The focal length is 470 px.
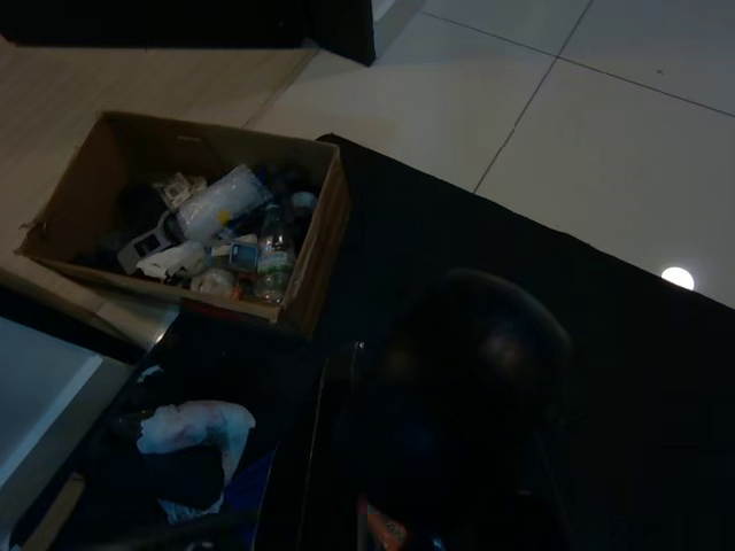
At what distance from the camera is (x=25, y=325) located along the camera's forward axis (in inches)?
20.84

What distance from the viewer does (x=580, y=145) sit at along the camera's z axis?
0.773 metres

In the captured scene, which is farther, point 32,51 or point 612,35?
point 32,51

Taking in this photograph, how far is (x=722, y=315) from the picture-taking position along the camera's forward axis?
2.039 feet

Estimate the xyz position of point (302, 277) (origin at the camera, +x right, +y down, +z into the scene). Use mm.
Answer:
(-77, 7, 576)

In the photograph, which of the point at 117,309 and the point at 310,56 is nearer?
the point at 117,309

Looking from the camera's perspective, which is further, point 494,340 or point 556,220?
point 556,220

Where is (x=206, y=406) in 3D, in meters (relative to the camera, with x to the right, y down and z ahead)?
(-0.205, 0.176, 0.600)

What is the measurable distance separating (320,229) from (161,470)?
0.385 metres

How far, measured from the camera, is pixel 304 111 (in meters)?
0.875

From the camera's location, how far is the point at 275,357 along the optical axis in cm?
68.0

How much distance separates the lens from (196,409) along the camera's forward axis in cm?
59.3

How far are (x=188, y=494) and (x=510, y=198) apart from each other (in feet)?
2.093

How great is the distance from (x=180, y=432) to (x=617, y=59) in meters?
0.941

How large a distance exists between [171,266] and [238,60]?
0.520m

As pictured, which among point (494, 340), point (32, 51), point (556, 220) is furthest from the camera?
point (32, 51)

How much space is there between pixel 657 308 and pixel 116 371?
777 mm

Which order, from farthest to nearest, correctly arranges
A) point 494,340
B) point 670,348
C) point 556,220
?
point 556,220 → point 670,348 → point 494,340

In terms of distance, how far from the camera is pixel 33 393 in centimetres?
58.5

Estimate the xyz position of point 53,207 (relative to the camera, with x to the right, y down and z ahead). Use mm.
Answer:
(-444, -92, 658)

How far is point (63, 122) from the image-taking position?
3.058 feet

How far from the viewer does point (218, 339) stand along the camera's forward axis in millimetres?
701

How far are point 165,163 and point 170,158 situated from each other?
2.2 centimetres
